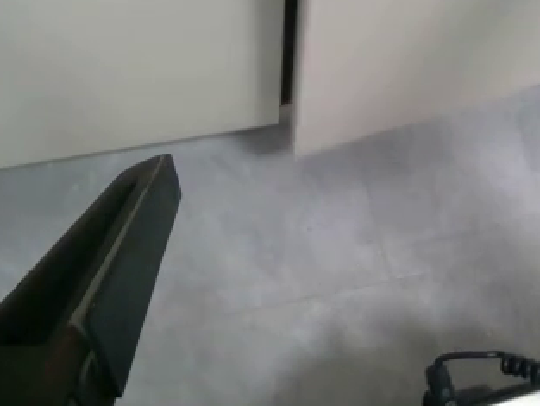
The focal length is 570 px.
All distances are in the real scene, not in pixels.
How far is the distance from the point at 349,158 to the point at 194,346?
13.06 inches

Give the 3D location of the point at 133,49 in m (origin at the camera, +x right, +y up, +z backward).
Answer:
(-0.120, 0.138, -0.523)

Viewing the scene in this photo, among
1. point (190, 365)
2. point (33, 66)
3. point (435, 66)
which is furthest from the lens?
point (190, 365)

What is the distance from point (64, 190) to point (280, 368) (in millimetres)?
369

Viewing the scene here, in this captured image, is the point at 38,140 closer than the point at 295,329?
Yes

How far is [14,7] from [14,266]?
408 mm

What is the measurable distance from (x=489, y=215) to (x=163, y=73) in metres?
0.502

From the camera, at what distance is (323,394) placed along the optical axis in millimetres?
737

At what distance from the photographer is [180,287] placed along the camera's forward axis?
762 mm

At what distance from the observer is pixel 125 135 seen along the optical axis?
0.673 meters

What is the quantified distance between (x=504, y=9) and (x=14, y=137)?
1.746ft

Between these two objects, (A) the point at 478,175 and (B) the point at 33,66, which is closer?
(B) the point at 33,66

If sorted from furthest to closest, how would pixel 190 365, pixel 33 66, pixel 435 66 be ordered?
pixel 190 365 > pixel 435 66 > pixel 33 66

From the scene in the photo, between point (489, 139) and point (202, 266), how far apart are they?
1.509 feet

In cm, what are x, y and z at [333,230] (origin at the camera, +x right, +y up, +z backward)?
(9.0, -3.8, -78.4)

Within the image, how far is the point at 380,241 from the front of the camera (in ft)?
2.571

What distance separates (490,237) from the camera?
78.5 centimetres

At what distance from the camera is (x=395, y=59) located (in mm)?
621

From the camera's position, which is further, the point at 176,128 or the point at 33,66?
the point at 176,128

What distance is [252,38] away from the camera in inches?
21.20

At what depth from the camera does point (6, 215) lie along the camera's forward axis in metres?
0.780

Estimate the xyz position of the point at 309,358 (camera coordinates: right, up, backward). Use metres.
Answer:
(0.054, -0.205, -0.749)

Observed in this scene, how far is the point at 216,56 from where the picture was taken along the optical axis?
0.556 m
